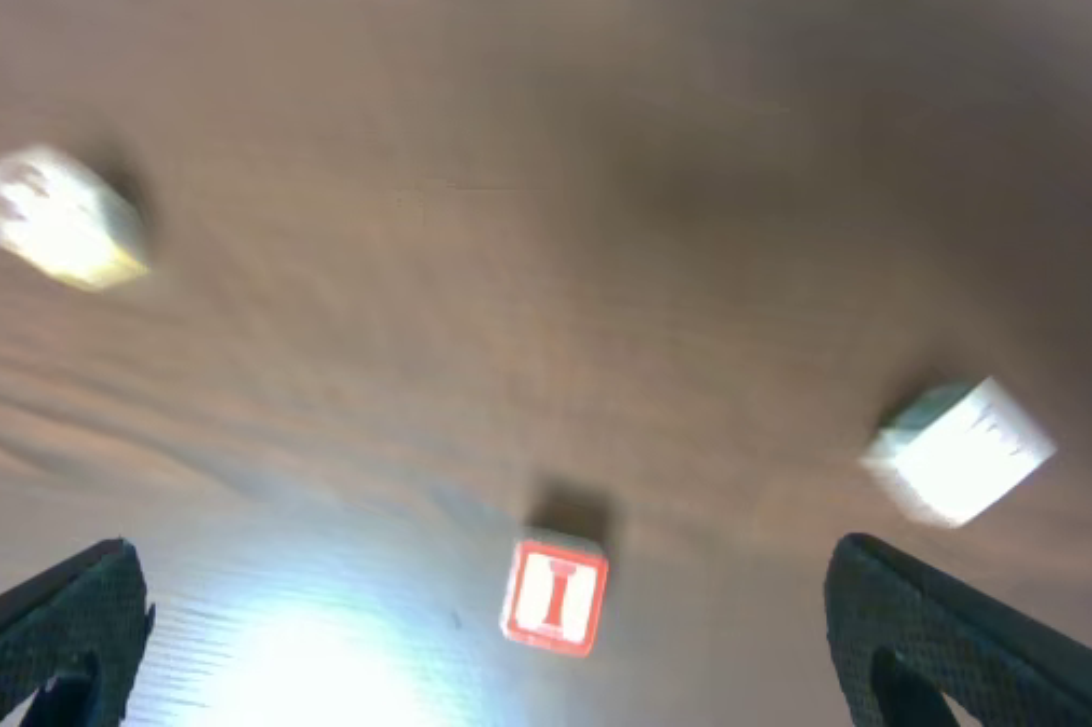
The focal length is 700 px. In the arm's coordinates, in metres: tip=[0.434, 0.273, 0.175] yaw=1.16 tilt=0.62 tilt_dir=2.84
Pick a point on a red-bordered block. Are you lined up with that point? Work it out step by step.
Red-bordered block: at (551, 618)
Going straight down, the gripper lands at: (514, 510)
Offset right in the picture ≈ 0.014 m
Offset up in the picture ≈ -0.034 m
Picture right, in the arm's axes = (cos(yaw), sin(yaw)) = (cos(1.16), sin(1.16)) = (0.399, 0.917)
Picture up, in the arm's axes = (-sin(yaw), cos(yaw)) = (-0.917, 0.399)
Move = offset right · picture right + offset up · picture up = 0.014 · (0.399, 0.917) + (-0.034) · (-0.917, 0.399) = (0.037, -0.001) m
Goal = tip + move = (0.434, 0.273) + (0.037, -0.001) = (0.471, 0.272) m
Distance to move = √(0.037² + (-0.001)²) = 0.037 m
Lined up (within 0.02 m)? 0.037 ≥ 0.02, so no
